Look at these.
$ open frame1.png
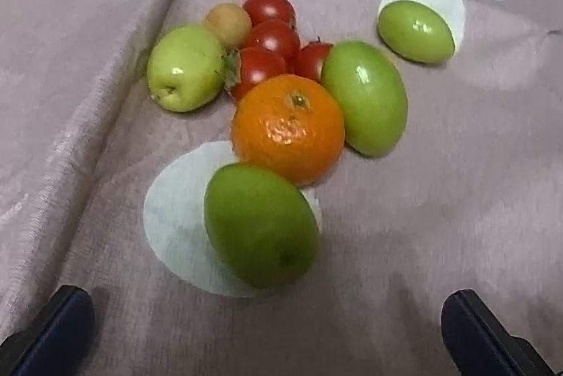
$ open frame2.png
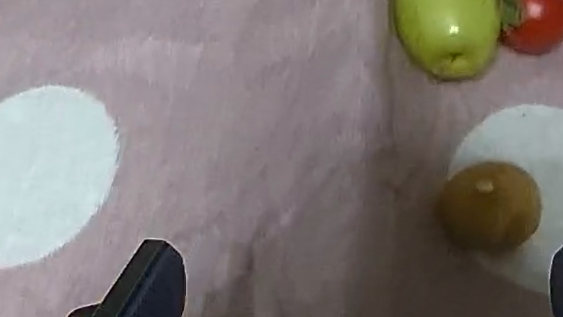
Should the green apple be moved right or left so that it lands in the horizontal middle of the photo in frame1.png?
Right.
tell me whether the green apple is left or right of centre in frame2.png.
Right.
